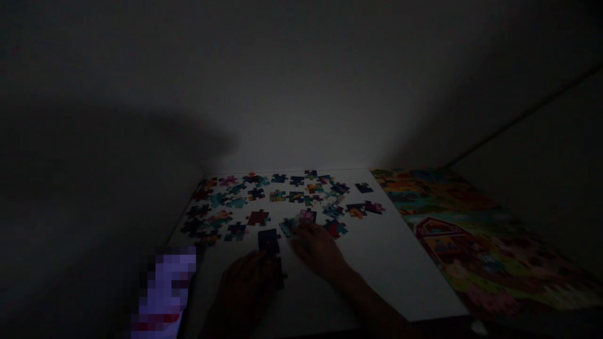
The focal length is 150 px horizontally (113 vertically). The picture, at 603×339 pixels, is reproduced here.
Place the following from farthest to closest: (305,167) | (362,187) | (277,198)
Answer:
(305,167), (362,187), (277,198)

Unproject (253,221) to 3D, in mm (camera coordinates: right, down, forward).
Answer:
(-117, 175, 379)

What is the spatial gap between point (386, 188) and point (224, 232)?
497 millimetres

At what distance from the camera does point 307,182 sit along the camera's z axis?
0.49 m

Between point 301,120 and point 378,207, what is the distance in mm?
467

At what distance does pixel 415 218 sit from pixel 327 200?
0.784ft

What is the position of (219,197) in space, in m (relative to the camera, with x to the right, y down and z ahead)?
(-0.236, 0.109, 0.438)

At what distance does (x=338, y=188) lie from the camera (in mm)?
473

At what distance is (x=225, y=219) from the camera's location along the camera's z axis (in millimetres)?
382

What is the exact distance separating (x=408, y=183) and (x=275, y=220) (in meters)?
0.47

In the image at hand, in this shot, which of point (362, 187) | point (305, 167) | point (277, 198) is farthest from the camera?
point (305, 167)

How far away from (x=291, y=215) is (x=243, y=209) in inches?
5.24

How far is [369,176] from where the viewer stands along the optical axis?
0.52 meters

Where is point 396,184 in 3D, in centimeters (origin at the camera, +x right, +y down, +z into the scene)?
(32.9, 6.6, 49.5)

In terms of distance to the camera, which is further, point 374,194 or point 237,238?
point 374,194

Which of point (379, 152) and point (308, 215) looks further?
point (379, 152)

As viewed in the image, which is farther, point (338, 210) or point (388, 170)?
point (388, 170)

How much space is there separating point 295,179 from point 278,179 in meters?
0.06

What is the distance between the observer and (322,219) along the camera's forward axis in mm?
386

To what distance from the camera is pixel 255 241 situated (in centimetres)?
34.1

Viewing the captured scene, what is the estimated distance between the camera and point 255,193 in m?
0.45

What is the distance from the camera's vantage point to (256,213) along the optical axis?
0.40 metres

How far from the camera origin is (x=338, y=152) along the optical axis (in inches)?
22.05
